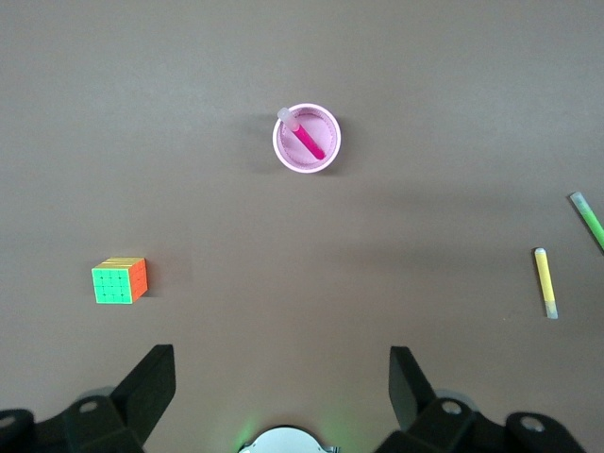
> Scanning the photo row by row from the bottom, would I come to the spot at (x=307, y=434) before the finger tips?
yes
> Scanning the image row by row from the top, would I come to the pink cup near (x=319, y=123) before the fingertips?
yes
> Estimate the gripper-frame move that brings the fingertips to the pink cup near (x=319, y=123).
1.2 in to the right; 7.5 in up; 16.0 in forward
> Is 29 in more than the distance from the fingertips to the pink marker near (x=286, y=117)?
yes
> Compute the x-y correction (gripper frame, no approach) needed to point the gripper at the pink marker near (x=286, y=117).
0.5 in to the left; 7.0 in up
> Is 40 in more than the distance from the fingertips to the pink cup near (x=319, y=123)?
yes
